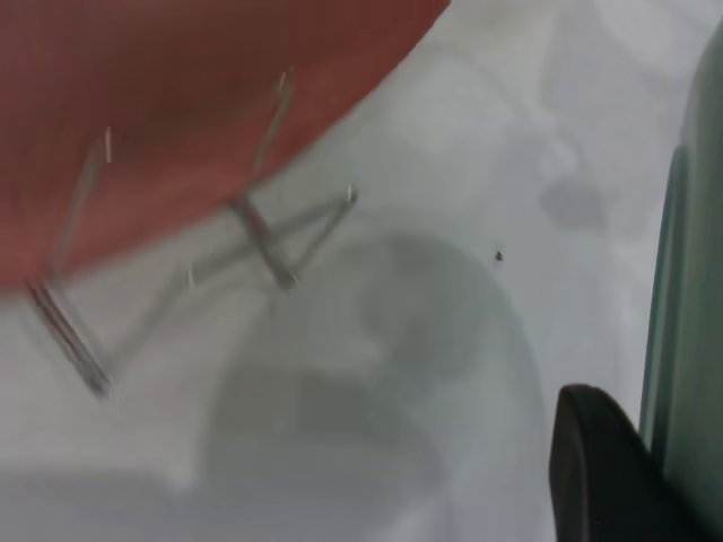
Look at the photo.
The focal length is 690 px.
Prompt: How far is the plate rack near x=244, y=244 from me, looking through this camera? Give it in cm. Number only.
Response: 29.0

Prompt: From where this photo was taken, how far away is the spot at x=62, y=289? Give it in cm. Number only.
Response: 25.5

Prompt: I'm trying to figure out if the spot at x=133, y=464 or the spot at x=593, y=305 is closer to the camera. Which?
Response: spot at x=133, y=464

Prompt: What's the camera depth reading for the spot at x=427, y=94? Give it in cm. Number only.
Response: 35.2

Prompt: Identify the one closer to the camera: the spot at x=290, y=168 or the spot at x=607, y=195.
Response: spot at x=290, y=168

